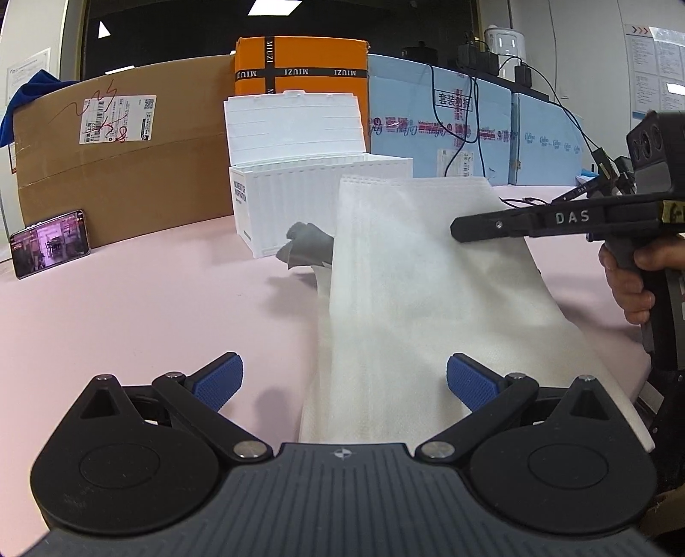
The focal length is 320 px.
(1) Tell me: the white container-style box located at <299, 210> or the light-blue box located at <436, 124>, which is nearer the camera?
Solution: white container-style box
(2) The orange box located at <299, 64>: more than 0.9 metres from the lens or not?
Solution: no
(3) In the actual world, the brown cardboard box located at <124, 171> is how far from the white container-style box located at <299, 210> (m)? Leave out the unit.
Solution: 0.322
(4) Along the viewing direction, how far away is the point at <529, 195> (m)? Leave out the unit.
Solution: 0.701
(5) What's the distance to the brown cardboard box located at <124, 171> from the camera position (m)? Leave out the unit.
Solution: 0.404
